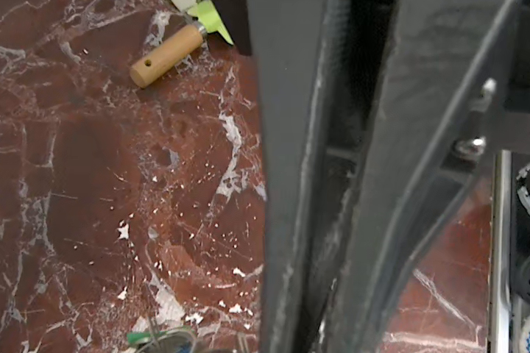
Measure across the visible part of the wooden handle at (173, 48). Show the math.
Actual size ≈ 8.6 cm
Edge pixels: (133, 80), (200, 28)
Apparent size = √((200 - 133)² + (80 - 28)²) = 85 px
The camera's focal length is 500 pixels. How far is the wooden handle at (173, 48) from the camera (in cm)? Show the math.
Distance from the camera = focal length · actual size / apparent size = 500 · 8.6 / 85 = 50.6 cm
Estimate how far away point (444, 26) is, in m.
0.091
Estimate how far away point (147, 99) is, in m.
0.481
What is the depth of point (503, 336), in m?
0.408
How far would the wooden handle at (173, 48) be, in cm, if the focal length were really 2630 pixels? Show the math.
Distance from the camera = focal length · actual size / apparent size = 2630 · 8.6 / 85 = 266.1 cm
